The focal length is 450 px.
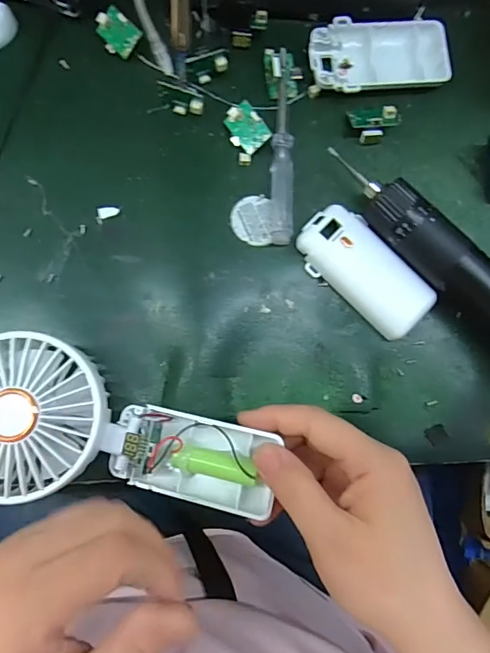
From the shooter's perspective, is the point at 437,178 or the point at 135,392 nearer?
the point at 135,392

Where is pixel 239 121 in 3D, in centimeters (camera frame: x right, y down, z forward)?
(-0.4, -13.6, 30.1)

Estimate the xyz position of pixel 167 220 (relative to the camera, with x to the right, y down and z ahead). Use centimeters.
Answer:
(-5.1, -7.0, 30.0)

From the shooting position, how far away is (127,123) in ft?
1.01

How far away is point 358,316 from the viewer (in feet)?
0.98

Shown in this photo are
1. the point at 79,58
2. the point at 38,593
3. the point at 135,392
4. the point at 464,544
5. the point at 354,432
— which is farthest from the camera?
the point at 464,544

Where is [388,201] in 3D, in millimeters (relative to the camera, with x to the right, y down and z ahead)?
(89, -77, 281)

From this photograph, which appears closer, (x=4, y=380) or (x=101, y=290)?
(x=4, y=380)

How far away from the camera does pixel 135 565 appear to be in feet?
0.62

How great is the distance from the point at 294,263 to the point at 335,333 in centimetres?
5.3

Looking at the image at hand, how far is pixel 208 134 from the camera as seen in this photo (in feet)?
1.01

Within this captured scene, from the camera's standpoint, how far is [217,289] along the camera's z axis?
0.942 ft

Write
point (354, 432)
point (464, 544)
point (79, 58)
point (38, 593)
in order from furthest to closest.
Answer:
point (464, 544) → point (79, 58) → point (354, 432) → point (38, 593)

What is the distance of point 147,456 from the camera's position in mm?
245

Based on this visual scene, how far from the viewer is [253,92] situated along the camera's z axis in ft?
1.04

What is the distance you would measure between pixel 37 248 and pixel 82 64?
0.440 ft

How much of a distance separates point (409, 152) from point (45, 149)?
24.9 cm

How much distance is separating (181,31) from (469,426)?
0.902ft

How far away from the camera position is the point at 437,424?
29.0cm

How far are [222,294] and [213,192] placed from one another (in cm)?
7.1

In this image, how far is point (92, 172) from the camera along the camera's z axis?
30.2 cm

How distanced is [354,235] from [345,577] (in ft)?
0.63

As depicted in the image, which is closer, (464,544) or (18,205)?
(18,205)
